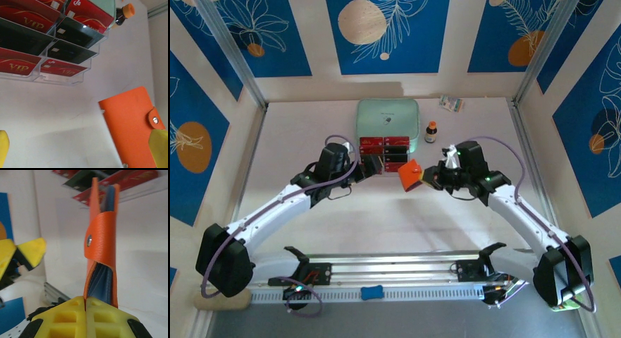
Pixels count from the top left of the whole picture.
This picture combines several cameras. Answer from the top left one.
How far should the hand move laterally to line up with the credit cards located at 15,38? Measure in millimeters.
84 millimeters left
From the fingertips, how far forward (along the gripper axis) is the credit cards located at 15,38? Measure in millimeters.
about 125 millimeters
